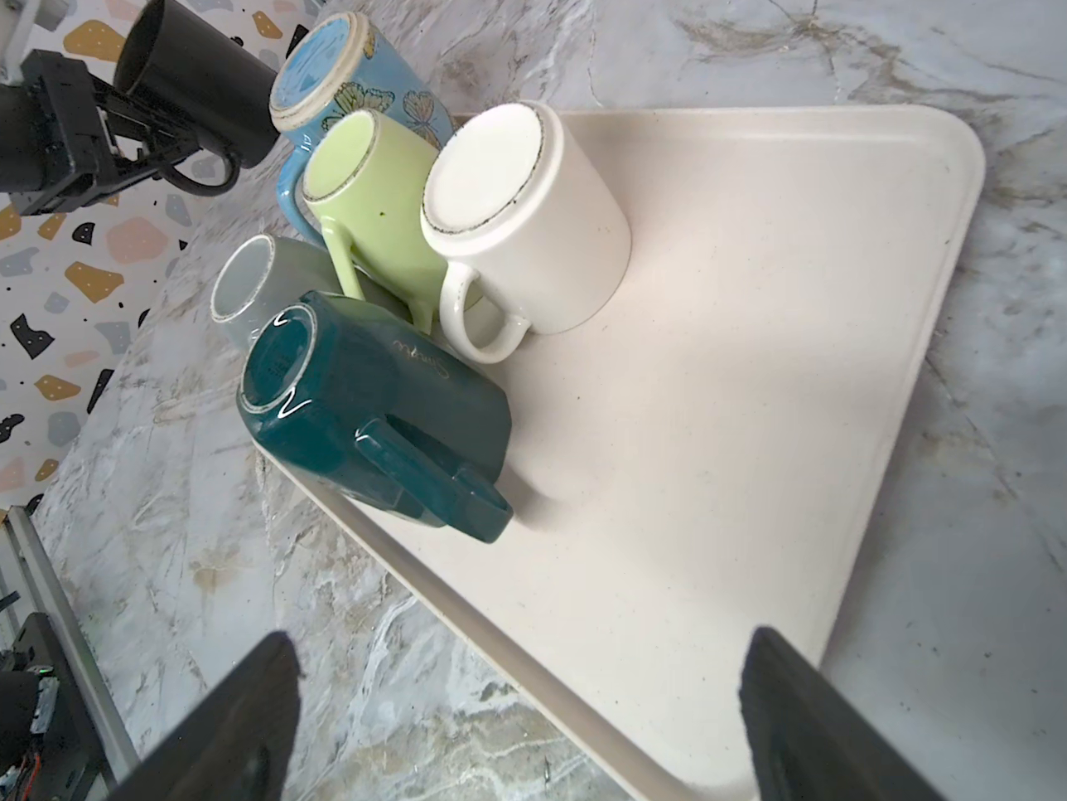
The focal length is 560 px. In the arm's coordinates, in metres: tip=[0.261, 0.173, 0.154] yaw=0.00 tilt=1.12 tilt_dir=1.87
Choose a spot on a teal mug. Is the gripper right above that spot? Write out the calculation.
Teal mug: at (359, 401)
Where the gripper would land: (735, 695)
Error right in the picture ≈ -0.104 m
Error up in the picture ≈ 0.092 m
Picture right, in the arm's axes = (cos(yaw), sin(yaw)) = (cos(0.00), sin(0.00)) = (1.000, 0.000)
Picture up, in the arm's axes = (-sin(yaw), cos(yaw)) = (0.000, 1.000)
Move = error right × picture right + error up × picture up = -0.104 × (1.000, 0.000) + 0.092 × (0.000, 1.000) = (-0.104, 0.092) m
Goal = tip + move = (0.261, 0.173) + (-0.104, 0.092) = (0.157, 0.265) m
Distance to move = √((-0.104)² + 0.092²) = 0.139 m
Lined up (within 0.02 m)? 0.139 ≥ 0.02, so no
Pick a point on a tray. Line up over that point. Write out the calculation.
Tray: at (707, 419)
Where the gripper would land: (735, 695)
Error right in the picture ≈ 0.008 m (measured in the arm's xy plane; from this camera angle, the point appears left of the landing spot)
Error up in the picture ≈ 0.094 m
Picture right, in the arm's axes = (cos(yaw), sin(yaw)) = (cos(0.00), sin(0.00)) = (1.000, 0.000)
Picture up, in the arm's axes = (-sin(yaw), cos(yaw)) = (0.000, 1.000)
Move = error right × picture right + error up × picture up = 0.008 × (1.000, 0.000) + 0.094 × (0.000, 1.000) = (0.008, 0.094) m
Goal = tip + move = (0.261, 0.173) + (0.008, 0.094) = (0.269, 0.267) m
Distance to move = √(0.008² + 0.094²) = 0.094 m
Lined up to begin with (within 0.02 m)? 0.094 ≥ 0.02, so no
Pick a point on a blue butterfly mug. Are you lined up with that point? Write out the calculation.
Blue butterfly mug: at (347, 73)
Where the gripper would land: (735, 695)
Error right in the picture ≈ -0.129 m
Error up in the picture ≈ 0.281 m
Picture right, in the arm's axes = (cos(yaw), sin(yaw)) = (cos(0.00), sin(0.00)) = (1.000, 0.000)
Picture up, in the arm's axes = (-sin(yaw), cos(yaw)) = (0.000, 1.000)
Move = error right × picture right + error up × picture up = -0.129 × (1.000, 0.000) + 0.281 × (0.000, 1.000) = (-0.129, 0.281) m
Goal = tip + move = (0.261, 0.173) + (-0.129, 0.281) = (0.132, 0.454) m
Distance to move = √((-0.129)² + 0.281²) = 0.309 m
Lined up (within 0.02 m)? 0.309 ≥ 0.02, so no
